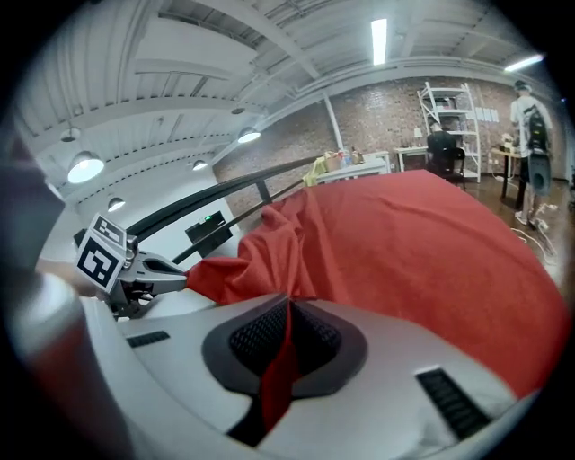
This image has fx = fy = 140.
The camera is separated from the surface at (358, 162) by 1.30 meters.
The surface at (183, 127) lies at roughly 2.15 meters from the camera.
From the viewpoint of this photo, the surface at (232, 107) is 2.28 meters away.
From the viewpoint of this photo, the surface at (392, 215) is 0.29 meters away.
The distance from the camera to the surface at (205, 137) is 3.08 meters.
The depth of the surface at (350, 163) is 1.25 meters.
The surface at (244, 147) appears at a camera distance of 4.19 meters.
